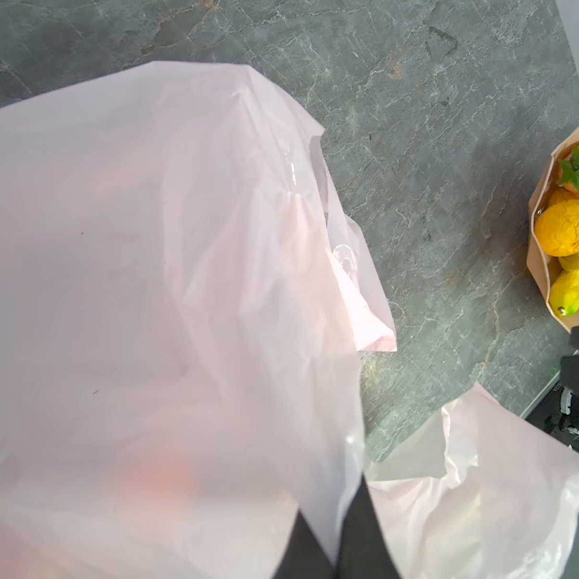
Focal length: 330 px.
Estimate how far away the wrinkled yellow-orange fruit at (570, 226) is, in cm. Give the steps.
Real size ≈ 5.6 cm
Edges: (563, 202), (578, 251)
Size in the image = √((578 - 563)² + (251 - 202)²) = 51 px
Depth = focal length · real size / size in the image = 330 · 5.6 / 51 = 36.2 cm
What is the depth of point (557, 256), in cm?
39.0
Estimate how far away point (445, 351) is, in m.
0.36
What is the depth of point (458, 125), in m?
0.37
